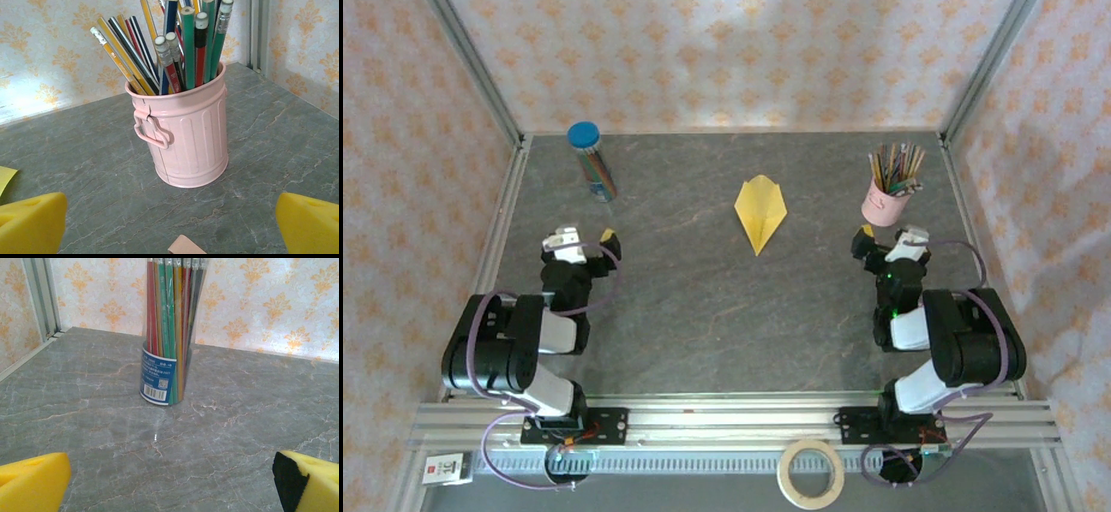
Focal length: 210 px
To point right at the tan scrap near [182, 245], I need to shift 1 cm right and 8 cm down.
